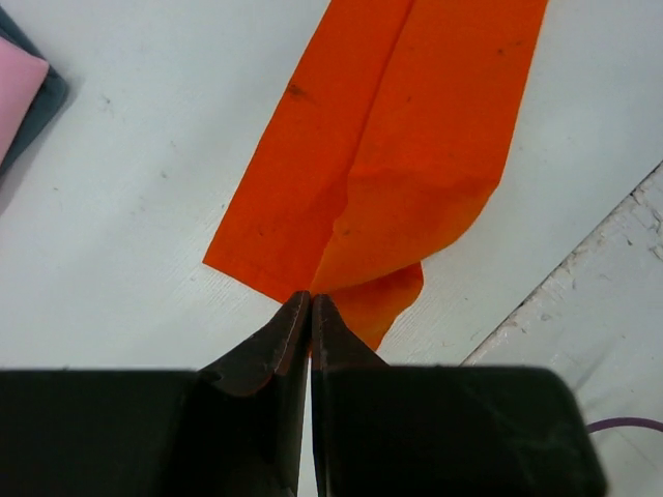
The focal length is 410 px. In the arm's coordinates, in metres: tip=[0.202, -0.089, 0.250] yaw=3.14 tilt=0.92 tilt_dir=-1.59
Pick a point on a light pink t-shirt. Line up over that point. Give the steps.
Light pink t-shirt: at (24, 71)
Where the gripper would land: (317, 281)
Error right in the image ≈ -0.236 m
Error up in the image ≈ 0.170 m
Image right, in the arm's axes = (cos(yaw), sin(yaw)) = (cos(3.14), sin(3.14)) = (-1.000, 0.002)
Image up, in the arm's axes = (-sin(yaw), cos(yaw)) = (-0.002, -1.000)
Move = error right × image right + error up × image up = -0.236 × (-1.000, 0.002) + 0.170 × (-0.002, -1.000) = (0.236, -0.170) m
Goal = tip + move = (0.202, -0.089) + (0.236, -0.170) = (0.438, -0.259) m
Length of the move = √(0.236² + (-0.170)²) = 0.291 m
Lined up before the move (within 0.02 m)? 0.291 ≥ 0.02, so no
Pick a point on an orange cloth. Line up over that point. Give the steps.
Orange cloth: at (378, 161)
Where the gripper would land: (317, 281)
Error right in the image ≈ 0.056 m
Error up in the image ≈ 0.110 m
Image right, in the arm's axes = (cos(yaw), sin(yaw)) = (cos(3.14), sin(3.14)) = (-1.000, 0.002)
Image up, in the arm's axes = (-sin(yaw), cos(yaw)) = (-0.002, -1.000)
Move = error right × image right + error up × image up = 0.056 × (-1.000, 0.002) + 0.110 × (-0.002, -1.000) = (-0.056, -0.110) m
Goal = tip + move = (0.202, -0.089) + (-0.056, -0.110) = (0.146, -0.199) m
Length of the move = √((-0.056)² + (-0.110)²) = 0.123 m
Lined up before the move (within 0.02 m)? 0.123 ≥ 0.02, so no
